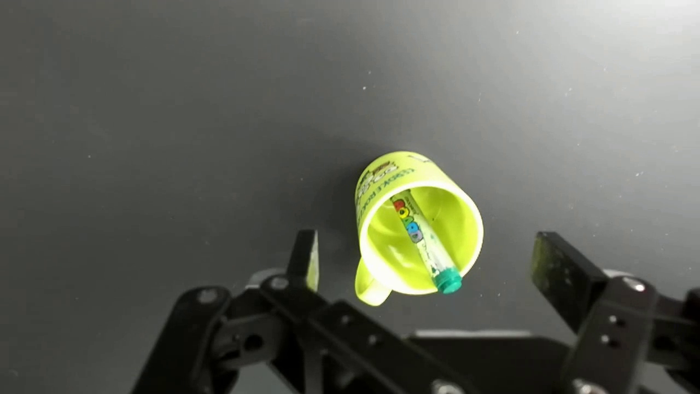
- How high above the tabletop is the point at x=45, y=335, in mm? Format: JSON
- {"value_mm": 0}
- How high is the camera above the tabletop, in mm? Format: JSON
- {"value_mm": 346}
